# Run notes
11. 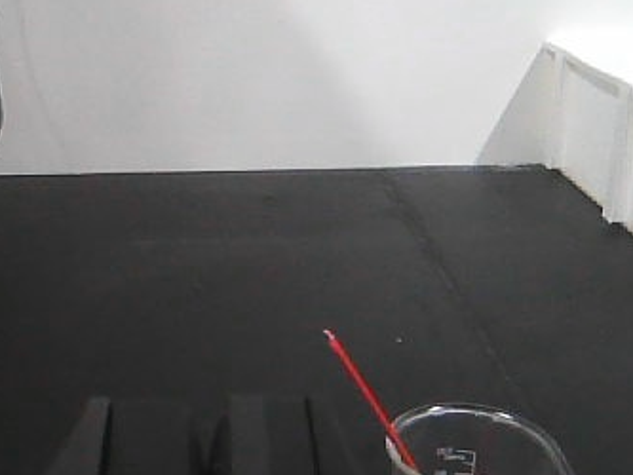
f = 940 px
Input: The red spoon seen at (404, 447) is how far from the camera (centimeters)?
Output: Depth: 35.5 cm.
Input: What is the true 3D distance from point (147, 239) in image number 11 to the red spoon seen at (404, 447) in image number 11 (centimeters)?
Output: The distance is about 38.0 cm.
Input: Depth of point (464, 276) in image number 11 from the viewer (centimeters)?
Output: Somewhere near 64.3 cm.
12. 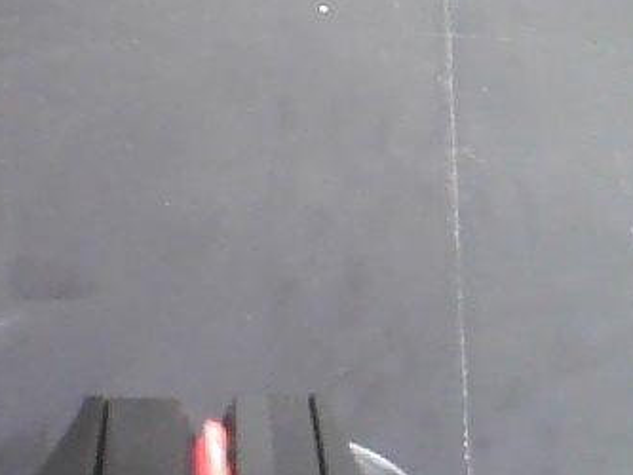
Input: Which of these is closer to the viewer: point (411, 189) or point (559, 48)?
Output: Point (411, 189) is closest.
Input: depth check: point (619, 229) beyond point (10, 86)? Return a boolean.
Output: true
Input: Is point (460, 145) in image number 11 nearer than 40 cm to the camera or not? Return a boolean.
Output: false
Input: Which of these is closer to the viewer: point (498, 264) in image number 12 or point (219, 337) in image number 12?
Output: Point (219, 337) in image number 12, it seems.
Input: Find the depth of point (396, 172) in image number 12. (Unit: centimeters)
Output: Somewhere near 30.4 cm.
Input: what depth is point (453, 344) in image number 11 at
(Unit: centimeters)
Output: Close to 55.6 cm.
